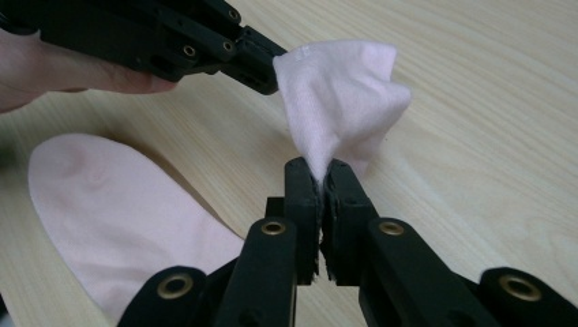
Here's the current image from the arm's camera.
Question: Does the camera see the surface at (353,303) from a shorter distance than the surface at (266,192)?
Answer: yep

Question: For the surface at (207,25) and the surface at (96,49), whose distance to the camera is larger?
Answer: the surface at (207,25)

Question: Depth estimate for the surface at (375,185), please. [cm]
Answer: 18.6 cm

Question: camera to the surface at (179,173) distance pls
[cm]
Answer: 20.3 cm

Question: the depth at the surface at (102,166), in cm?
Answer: 21.1 cm

